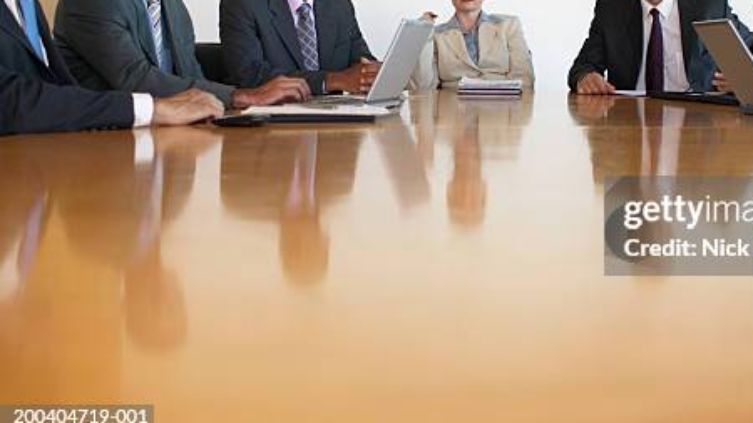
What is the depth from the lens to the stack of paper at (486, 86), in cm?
368.2
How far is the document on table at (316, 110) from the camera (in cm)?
216.8
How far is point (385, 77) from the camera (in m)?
2.848
